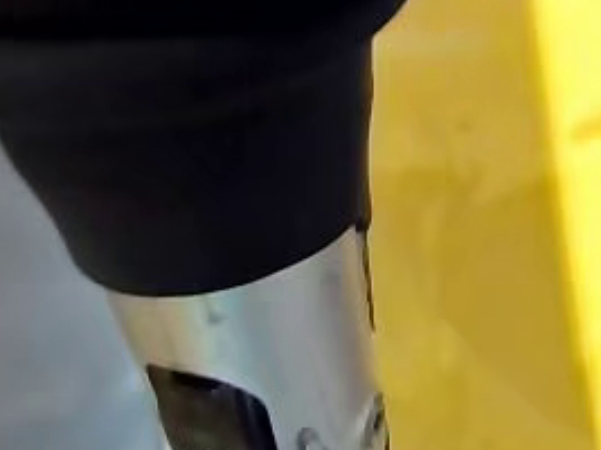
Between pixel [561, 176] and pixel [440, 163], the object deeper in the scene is pixel [440, 163].
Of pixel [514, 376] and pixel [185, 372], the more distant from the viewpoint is pixel [514, 376].
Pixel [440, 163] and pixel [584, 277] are 144 millimetres apart.
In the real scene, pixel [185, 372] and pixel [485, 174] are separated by 457 millimetres, point to point.
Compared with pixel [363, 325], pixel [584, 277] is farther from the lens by 368 millimetres.
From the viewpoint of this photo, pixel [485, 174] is 498 millimetres away.
